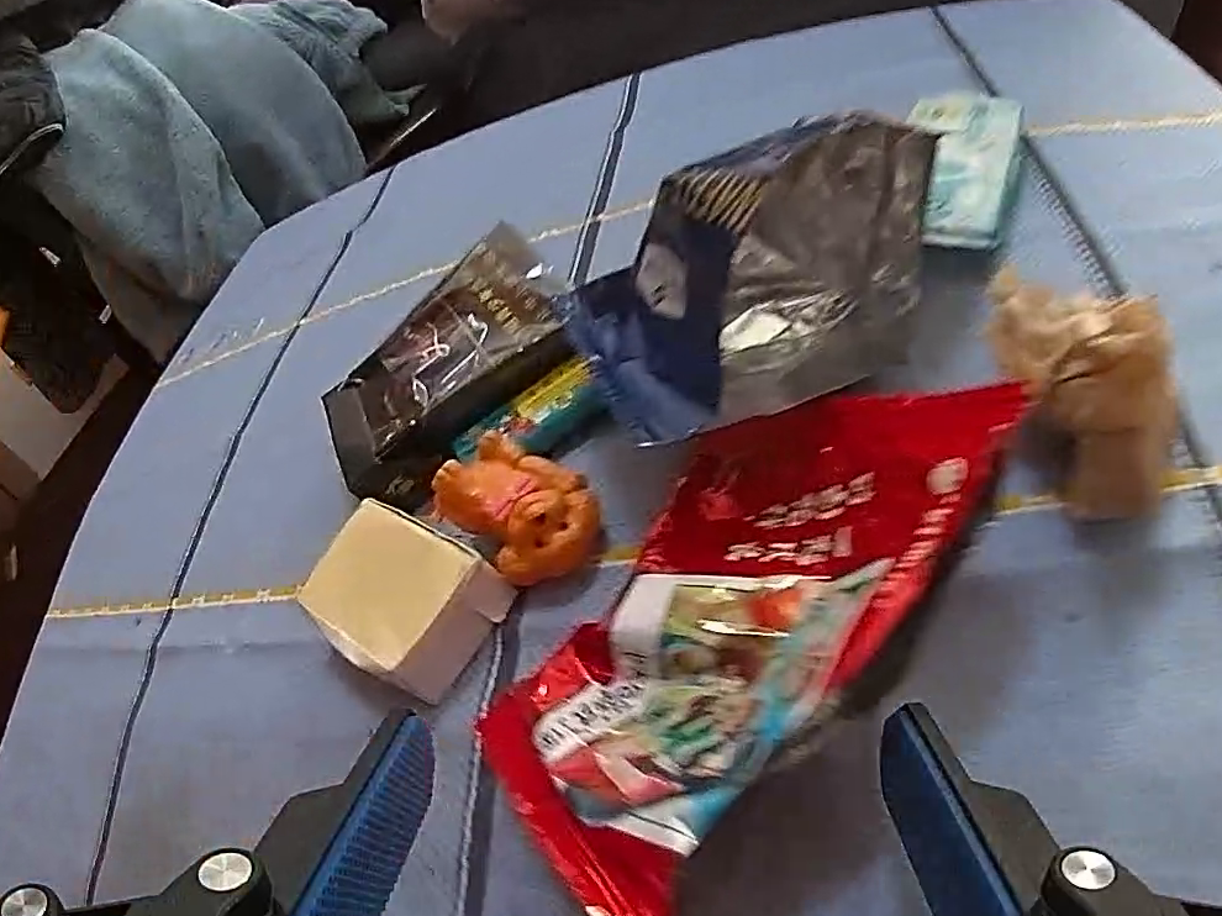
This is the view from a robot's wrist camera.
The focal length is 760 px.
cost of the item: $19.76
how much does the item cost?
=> $19.76
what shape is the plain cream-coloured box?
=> it's roughly a cube.
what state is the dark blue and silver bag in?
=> crumpled
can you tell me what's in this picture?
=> a gripper's two blue-padded jaws reach over a bluish table scattered with a red food packet, a crumpled dark blue and silver bag, a few small boxes and packs, an orange toy figure and a blurry tan object.
